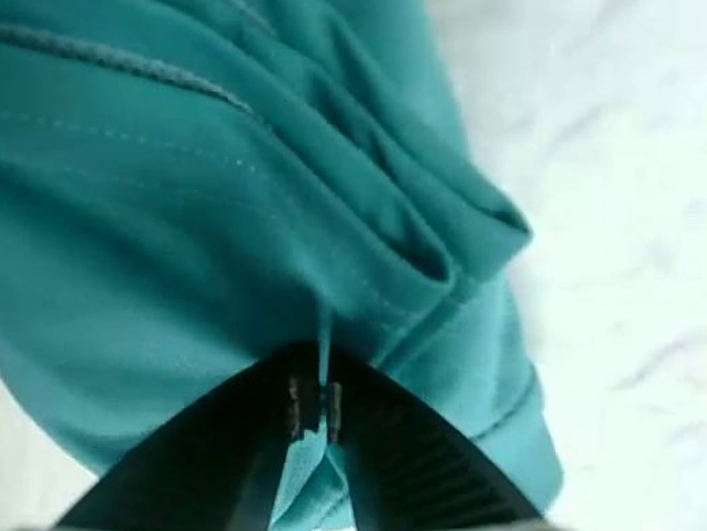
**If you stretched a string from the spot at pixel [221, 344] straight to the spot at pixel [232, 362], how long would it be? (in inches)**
0.2 inches

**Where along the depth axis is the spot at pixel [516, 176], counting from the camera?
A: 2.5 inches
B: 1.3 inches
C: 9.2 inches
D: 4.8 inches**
D

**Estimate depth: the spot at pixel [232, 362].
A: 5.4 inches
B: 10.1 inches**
A

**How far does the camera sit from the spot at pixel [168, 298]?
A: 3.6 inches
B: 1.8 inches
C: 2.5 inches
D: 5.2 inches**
D

